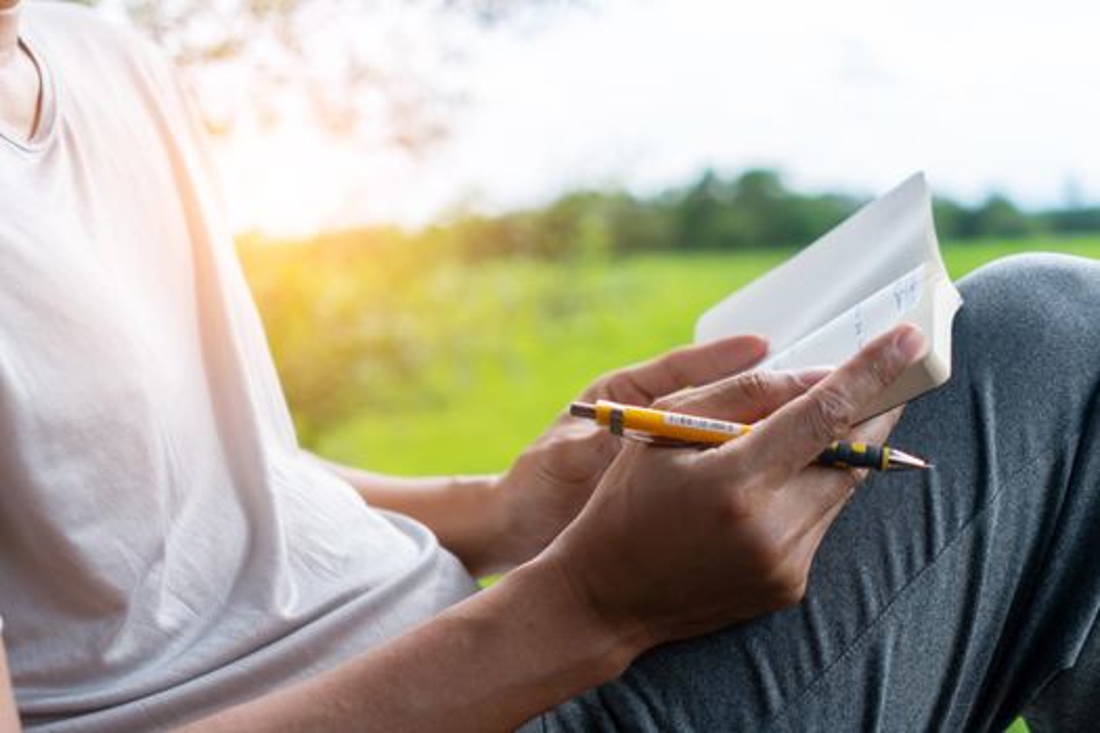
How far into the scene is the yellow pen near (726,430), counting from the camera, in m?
0.799 m
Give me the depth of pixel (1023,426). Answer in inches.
33.7 in
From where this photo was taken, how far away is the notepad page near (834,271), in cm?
95.2 cm
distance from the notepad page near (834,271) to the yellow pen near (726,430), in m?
0.180 m
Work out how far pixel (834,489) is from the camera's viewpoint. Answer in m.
0.795 m
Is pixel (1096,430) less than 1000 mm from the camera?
yes
